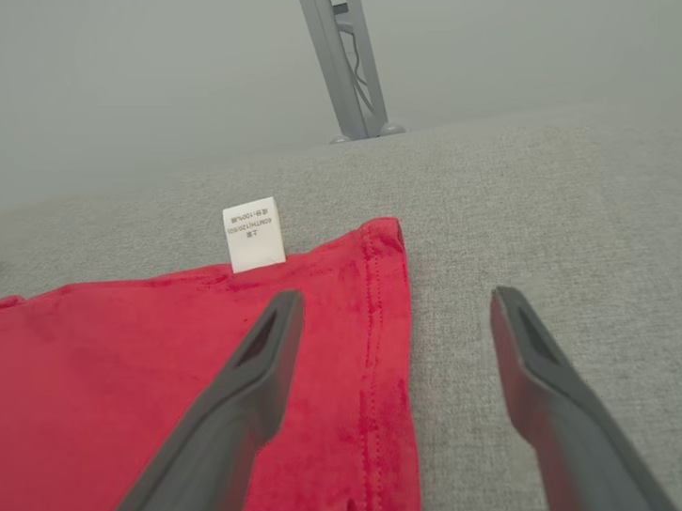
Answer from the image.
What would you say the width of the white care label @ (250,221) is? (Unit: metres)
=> 0.026 metres.
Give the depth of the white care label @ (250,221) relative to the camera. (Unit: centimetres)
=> 21.3 centimetres.
